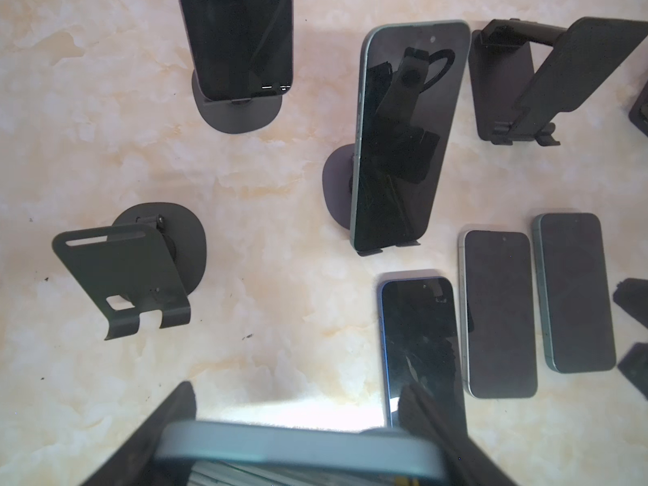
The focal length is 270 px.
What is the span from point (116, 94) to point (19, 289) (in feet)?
0.572

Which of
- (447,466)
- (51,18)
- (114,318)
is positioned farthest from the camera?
(51,18)

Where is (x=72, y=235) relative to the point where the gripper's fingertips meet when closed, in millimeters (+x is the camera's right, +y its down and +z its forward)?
(-128, -55, 42)

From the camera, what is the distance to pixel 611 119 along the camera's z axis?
0.347m

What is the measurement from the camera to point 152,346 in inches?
8.30

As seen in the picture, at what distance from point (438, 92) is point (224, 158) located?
0.581 ft

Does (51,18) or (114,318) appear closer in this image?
(114,318)

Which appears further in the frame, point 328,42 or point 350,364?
point 328,42

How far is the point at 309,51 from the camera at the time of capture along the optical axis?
275 millimetres

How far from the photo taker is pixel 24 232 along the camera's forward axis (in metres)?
0.199

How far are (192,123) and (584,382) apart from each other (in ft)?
1.461

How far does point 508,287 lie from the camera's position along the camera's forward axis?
0.919 feet

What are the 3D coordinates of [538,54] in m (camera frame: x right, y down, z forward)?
(0.241, -0.200, 0.336)

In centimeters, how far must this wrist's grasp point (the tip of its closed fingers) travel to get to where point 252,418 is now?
16.1

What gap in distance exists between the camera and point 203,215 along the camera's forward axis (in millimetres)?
233

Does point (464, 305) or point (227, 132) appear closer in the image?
point (227, 132)

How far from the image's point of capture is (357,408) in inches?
9.48

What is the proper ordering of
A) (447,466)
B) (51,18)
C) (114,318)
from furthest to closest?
(51,18)
(114,318)
(447,466)

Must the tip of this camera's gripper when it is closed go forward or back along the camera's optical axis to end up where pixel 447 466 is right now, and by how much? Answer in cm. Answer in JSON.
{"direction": "back", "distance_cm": 3.1}

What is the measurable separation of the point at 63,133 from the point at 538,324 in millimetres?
474

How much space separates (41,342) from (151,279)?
12.3cm

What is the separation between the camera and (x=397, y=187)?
0.704ft

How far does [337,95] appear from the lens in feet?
0.905

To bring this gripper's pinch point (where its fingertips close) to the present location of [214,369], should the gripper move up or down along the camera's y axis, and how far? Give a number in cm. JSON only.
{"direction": "down", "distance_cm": 4.8}

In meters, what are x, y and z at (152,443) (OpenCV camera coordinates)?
(-0.039, 0.043, 0.058)

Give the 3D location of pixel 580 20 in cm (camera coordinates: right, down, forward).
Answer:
(18.3, -15.0, 21.7)

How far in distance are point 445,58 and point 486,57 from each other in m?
0.185
